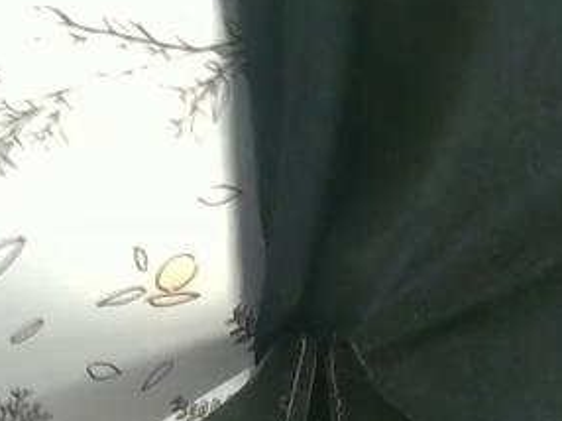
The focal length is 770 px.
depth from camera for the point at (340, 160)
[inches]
That's 5.1 inches.

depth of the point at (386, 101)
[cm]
Roughly 12.8 centimeters from the viewpoint.

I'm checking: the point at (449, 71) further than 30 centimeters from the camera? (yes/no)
No

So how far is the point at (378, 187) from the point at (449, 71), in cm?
Close to 2.3 centimeters.

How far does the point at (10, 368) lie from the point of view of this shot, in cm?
Maybe 10.8 centimeters.

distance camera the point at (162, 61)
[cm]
About 9.9 centimeters.

